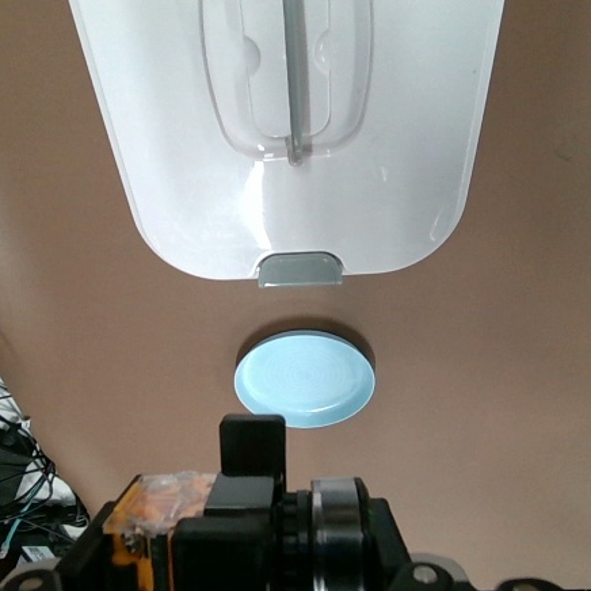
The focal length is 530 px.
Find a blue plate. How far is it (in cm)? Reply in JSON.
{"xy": [308, 376], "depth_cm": 70.9}
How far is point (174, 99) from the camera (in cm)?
32.3
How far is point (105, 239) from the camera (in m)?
0.570
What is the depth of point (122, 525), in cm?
13.2
